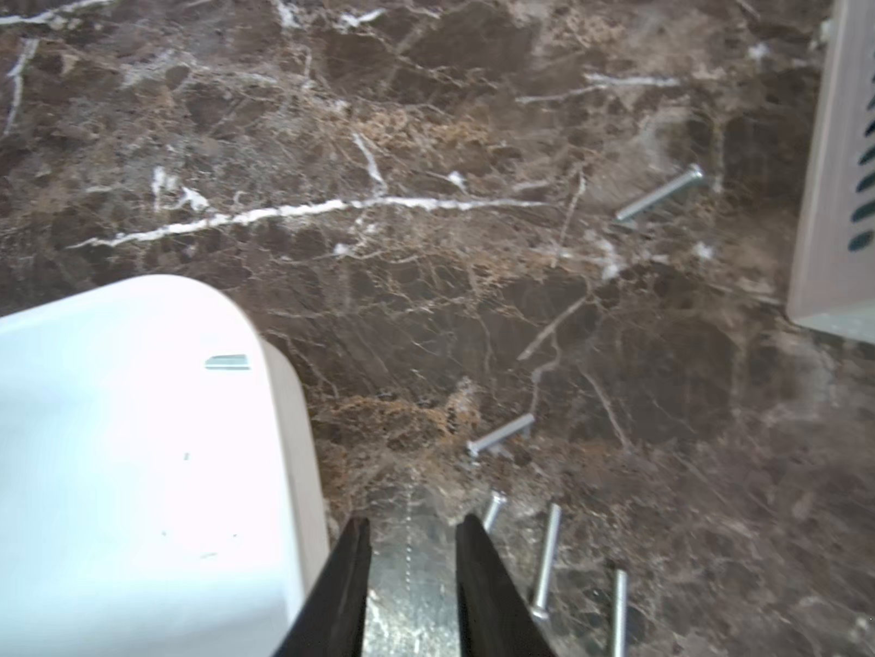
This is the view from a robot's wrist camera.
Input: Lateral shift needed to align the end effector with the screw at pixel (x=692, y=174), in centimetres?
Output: 13.5 to the right
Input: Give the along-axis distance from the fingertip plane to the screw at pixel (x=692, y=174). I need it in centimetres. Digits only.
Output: 12.7
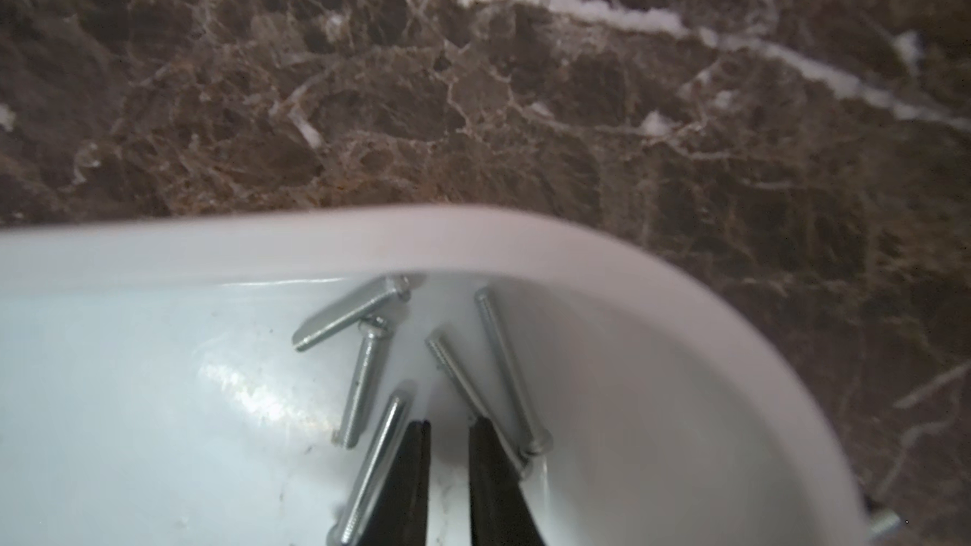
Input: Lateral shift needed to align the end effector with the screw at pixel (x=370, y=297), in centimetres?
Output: 2.0 to the left
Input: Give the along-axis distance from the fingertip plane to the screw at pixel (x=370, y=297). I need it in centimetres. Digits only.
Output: 1.7
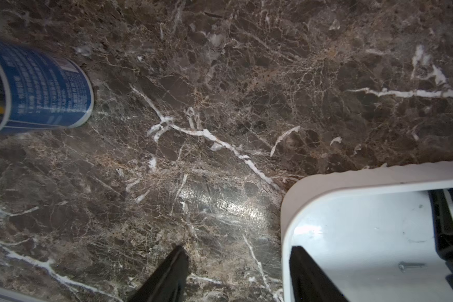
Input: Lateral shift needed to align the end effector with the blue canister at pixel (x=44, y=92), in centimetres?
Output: 15.0 to the left
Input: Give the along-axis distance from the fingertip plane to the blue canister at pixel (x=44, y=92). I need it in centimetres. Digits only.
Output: 7.8
